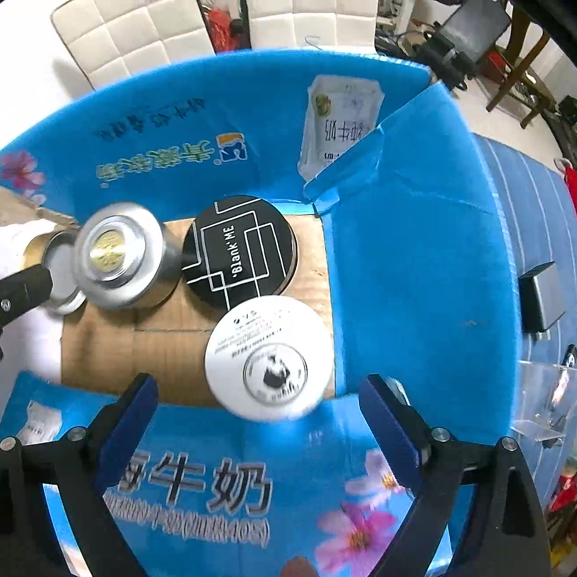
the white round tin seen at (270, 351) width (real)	68 mm
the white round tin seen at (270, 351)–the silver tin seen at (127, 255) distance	99 mm
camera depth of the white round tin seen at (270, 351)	140 mm
